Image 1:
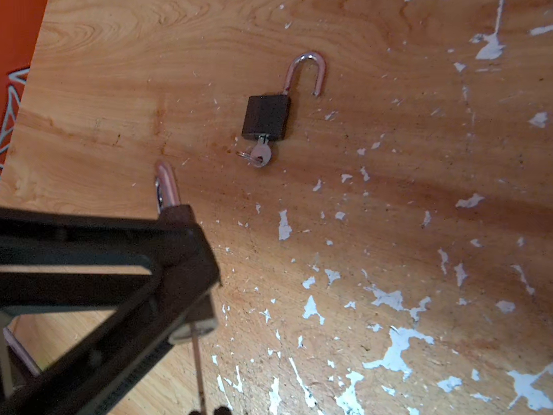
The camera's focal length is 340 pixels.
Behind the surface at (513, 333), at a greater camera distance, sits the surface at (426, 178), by 30 mm.
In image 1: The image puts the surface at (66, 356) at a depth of 53 mm.
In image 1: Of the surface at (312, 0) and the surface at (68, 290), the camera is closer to the surface at (68, 290).
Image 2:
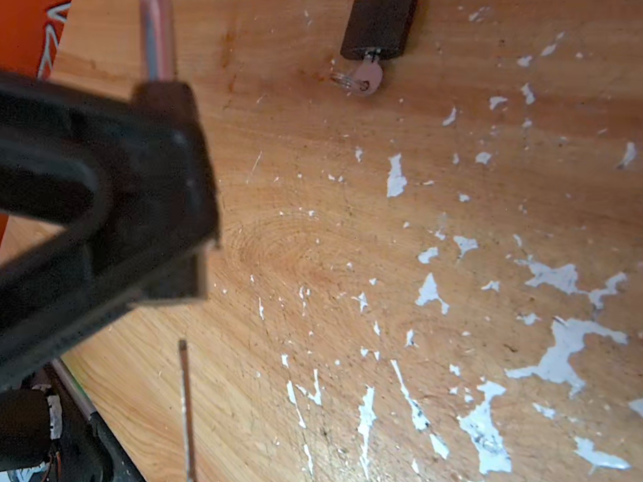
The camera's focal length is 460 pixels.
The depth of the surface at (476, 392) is 205 mm.
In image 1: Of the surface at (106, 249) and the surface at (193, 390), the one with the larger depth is the surface at (193, 390).
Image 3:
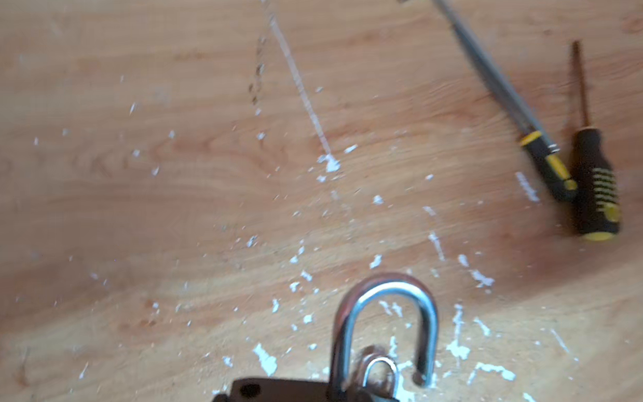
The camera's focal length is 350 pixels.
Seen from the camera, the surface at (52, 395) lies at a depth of 188 mm.
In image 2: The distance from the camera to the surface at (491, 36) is 229 mm.
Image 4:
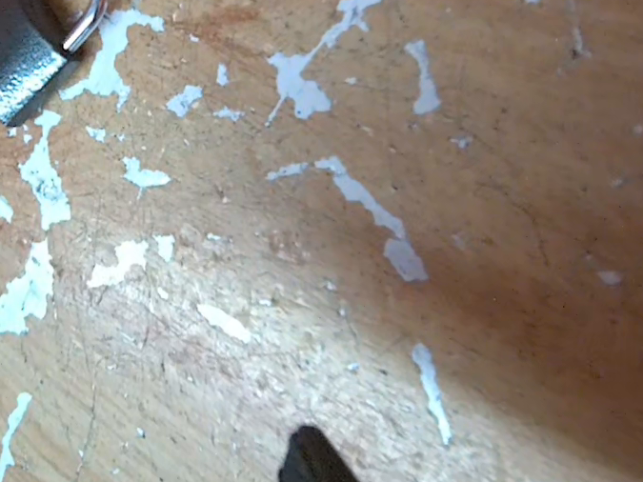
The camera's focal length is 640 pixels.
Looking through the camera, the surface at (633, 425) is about 150 mm away.
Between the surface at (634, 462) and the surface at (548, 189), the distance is 48 mm.
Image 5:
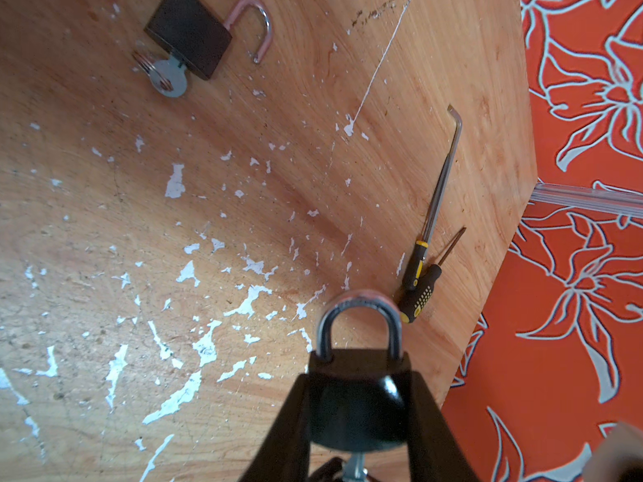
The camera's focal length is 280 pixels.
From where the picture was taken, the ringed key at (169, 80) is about 155 mm away.
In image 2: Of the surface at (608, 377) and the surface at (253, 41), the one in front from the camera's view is the surface at (608, 377).
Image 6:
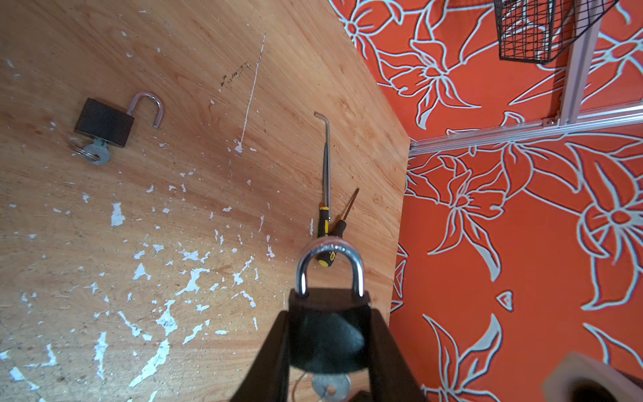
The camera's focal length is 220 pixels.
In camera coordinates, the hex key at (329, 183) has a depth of 430 mm.
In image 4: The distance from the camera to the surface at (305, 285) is 160 mm.
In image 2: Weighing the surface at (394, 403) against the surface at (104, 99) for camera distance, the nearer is the surface at (104, 99).
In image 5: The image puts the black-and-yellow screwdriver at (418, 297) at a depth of 343 mm.
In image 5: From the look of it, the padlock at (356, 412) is 84 mm from the camera.
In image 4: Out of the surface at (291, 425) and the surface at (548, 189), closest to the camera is the surface at (548, 189).
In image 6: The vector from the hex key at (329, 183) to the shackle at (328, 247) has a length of 349 mm.
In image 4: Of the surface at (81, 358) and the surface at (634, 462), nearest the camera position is the surface at (634, 462).
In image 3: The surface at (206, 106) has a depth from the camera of 258 mm.
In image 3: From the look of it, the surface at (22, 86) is 224 mm from the camera.
